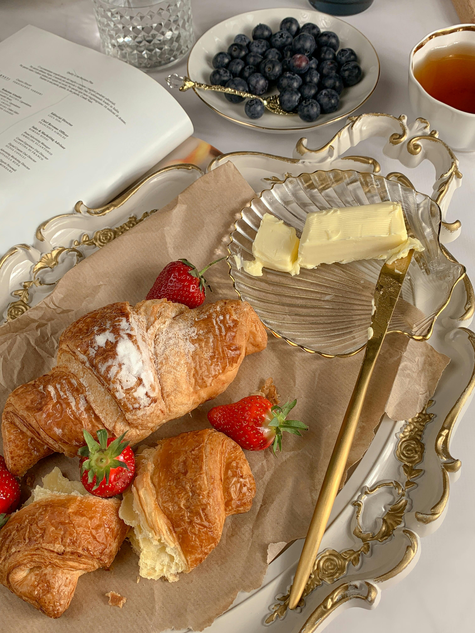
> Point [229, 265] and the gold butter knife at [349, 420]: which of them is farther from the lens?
point [229, 265]
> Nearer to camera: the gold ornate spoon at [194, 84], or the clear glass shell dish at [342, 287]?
the clear glass shell dish
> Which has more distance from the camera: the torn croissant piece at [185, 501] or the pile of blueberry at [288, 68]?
the pile of blueberry
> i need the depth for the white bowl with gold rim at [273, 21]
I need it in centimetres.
58.2 cm
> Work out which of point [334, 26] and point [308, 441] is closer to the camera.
point [308, 441]
